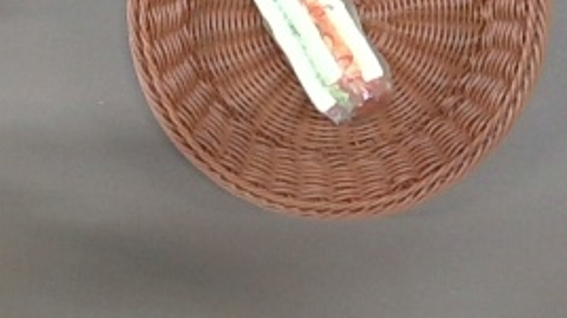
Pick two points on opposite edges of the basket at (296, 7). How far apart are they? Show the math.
Actual span: about 29.2 cm
Endpoints: (130, 7), (549, 7)
Apparent span = 549 - 130 = 419 px
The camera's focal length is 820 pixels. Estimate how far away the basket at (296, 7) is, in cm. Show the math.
Distance = focal length * actual span / apparent span = 820 * 29.2 / 419 = 57.1 cm
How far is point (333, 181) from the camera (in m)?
0.627
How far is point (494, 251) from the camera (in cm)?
67.2
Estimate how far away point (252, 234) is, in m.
0.675
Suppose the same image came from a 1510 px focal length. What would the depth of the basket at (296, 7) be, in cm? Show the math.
Distance = focal length * actual span / apparent span = 1510 * 29.2 / 419 = 105.2 cm
